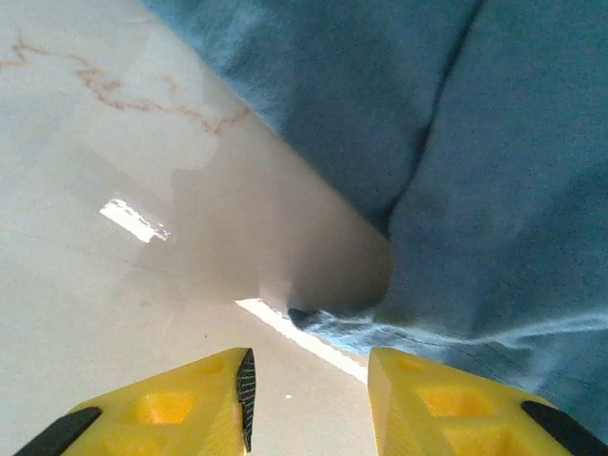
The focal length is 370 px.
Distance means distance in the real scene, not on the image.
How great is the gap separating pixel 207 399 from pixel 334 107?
0.232ft

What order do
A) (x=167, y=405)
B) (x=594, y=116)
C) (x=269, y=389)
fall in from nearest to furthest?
(x=167, y=405), (x=594, y=116), (x=269, y=389)

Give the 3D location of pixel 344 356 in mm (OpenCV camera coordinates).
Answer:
(13, 43, 123)

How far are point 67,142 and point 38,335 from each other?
0.059m

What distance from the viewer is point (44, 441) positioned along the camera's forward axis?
0.056 metres

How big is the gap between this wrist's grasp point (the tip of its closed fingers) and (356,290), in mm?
29

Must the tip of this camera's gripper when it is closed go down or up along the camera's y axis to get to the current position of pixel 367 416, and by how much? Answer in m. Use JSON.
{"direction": "down", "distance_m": 0.032}

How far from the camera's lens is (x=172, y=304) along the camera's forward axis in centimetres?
11.0

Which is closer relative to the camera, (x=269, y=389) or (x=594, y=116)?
(x=594, y=116)

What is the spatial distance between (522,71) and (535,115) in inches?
0.46

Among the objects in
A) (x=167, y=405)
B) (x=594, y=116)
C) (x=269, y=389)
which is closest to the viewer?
(x=167, y=405)

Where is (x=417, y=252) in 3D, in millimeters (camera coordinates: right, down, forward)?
(32, 7, 105)

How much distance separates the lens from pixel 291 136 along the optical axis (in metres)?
0.095

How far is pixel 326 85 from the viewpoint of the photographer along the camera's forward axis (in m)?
0.091

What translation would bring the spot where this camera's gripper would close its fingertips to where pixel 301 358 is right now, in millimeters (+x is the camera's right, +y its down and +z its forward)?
(-2, 8, 27)

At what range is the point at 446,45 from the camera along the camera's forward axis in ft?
0.299

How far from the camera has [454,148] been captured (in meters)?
0.097

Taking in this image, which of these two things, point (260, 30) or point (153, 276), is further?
point (153, 276)

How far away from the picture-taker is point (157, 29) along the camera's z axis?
0.086 meters

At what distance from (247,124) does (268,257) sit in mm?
37

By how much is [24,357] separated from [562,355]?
167mm

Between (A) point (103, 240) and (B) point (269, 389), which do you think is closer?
(A) point (103, 240)

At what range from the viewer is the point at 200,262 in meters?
0.106

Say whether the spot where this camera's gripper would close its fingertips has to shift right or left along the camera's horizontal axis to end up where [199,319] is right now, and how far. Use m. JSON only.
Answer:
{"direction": "left", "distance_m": 0.033}

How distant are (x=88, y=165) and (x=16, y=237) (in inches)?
1.14

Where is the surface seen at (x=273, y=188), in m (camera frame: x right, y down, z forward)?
(-0.008, -0.010, 0.101)

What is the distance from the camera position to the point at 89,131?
92 millimetres
